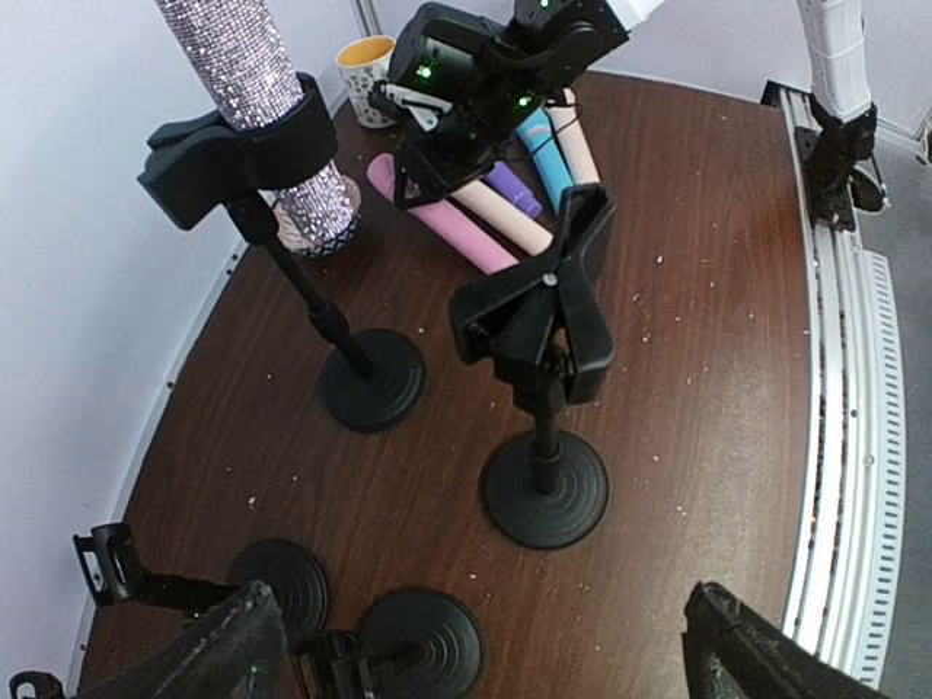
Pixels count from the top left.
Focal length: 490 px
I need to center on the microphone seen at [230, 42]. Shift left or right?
left
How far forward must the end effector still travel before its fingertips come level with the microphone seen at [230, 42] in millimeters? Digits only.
124
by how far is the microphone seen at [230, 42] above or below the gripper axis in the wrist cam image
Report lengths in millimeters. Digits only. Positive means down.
-141
